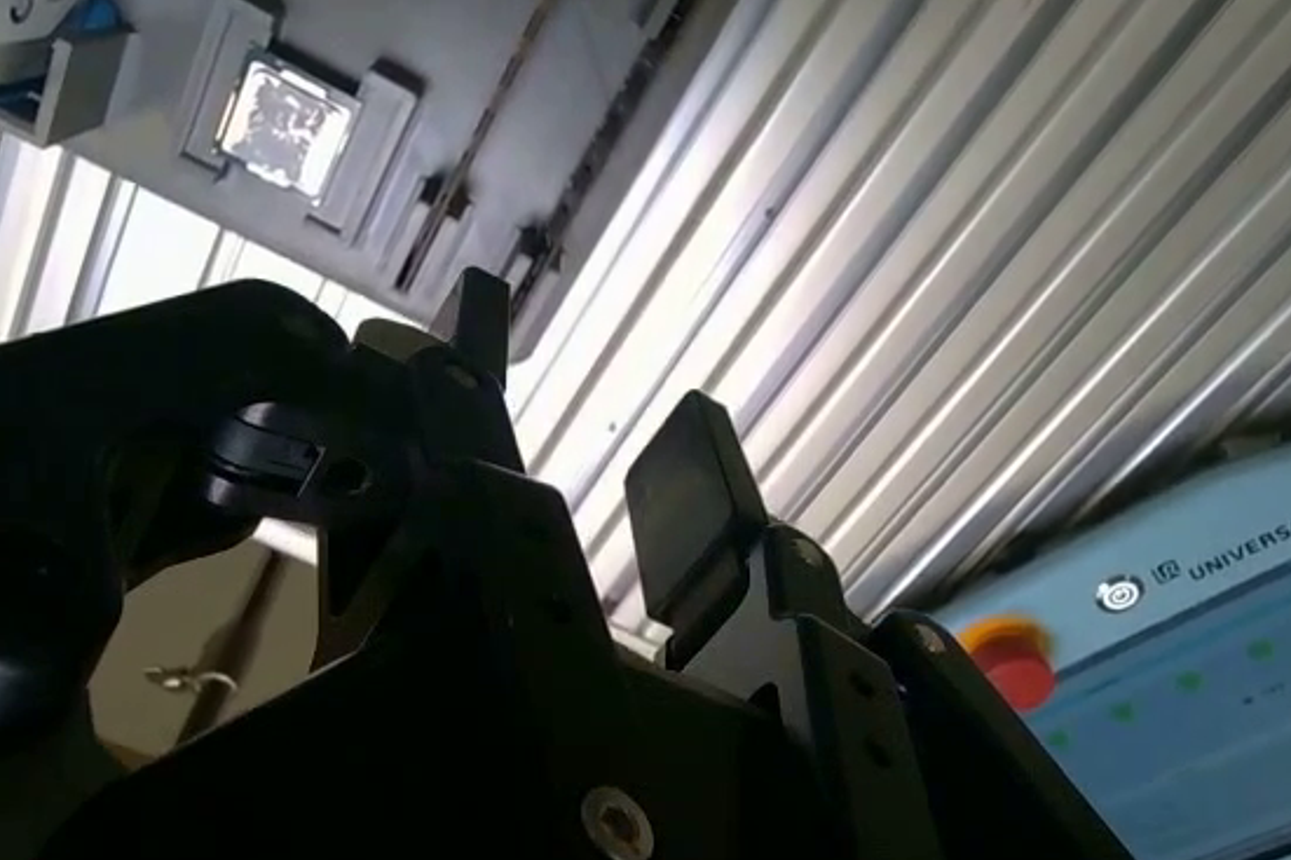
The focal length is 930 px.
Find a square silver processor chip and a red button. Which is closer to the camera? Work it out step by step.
Square silver processor chip: at (284, 132), depth ≈ 28.9 cm
Red button: at (1013, 664), depth ≈ 34.3 cm
Depths: 28.9 < 34.3
Closer to the camera: square silver processor chip
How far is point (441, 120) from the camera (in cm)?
29.6
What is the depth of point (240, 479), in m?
0.096
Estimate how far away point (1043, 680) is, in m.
0.346
